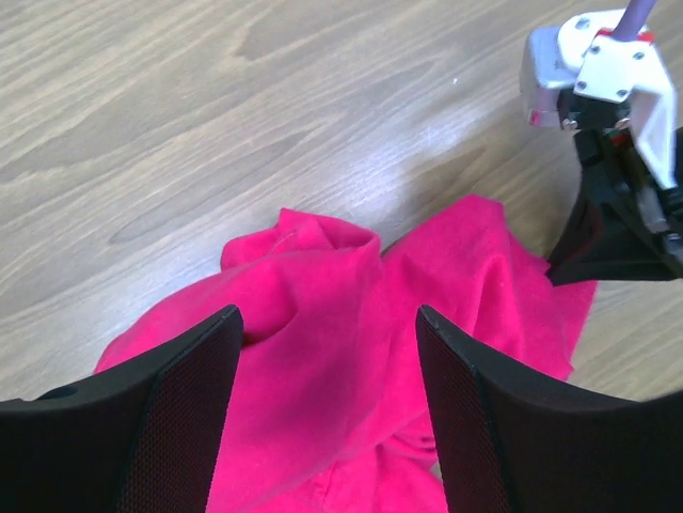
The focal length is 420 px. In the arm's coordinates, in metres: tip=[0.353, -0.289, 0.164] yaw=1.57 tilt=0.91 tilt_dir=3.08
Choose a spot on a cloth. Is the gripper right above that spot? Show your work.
Cloth: pixel (328, 432)
Spot straight below the gripper: (324, 309)
Error right in the image ≈ 0.002 m
Error up in the image ≈ -0.055 m
Image right, in the arm's axes = (cos(yaw), sin(yaw)) = (cos(1.57), sin(1.57)) = (0.001, 1.000)
Image up, in the arm's axes = (-sin(yaw), cos(yaw)) = (-1.000, 0.001)
Move = error right · image right + error up · image up = 0.002 · (0.001, 1.000) + (-0.055) · (-1.000, 0.001) = (0.055, 0.002) m
New position = tip + move = (0.353, -0.289) + (0.055, 0.002) = (0.408, -0.287) m
Length of the move = √(0.055² + 0.002²) = 0.055 m
Lined up (within 0.02 m)? 0.055 ≥ 0.02, so no
